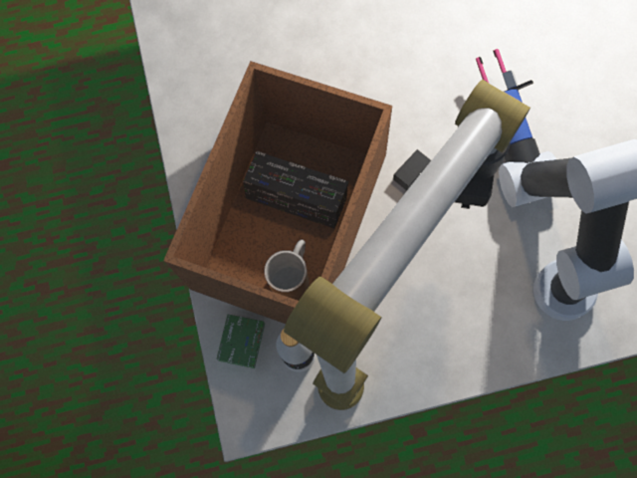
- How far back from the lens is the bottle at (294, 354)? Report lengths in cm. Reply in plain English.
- 123 cm or so.
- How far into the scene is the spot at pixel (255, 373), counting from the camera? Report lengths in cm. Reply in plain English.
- Roughly 139 cm.
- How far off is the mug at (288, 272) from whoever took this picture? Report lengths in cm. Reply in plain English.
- Around 143 cm.
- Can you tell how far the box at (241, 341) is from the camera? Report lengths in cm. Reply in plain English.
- I'd say 138 cm.
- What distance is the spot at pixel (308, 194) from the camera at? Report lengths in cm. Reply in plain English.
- It's 139 cm away.
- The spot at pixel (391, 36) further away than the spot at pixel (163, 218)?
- Nope
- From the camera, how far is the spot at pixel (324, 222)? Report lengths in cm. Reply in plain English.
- I'd estimate 143 cm.
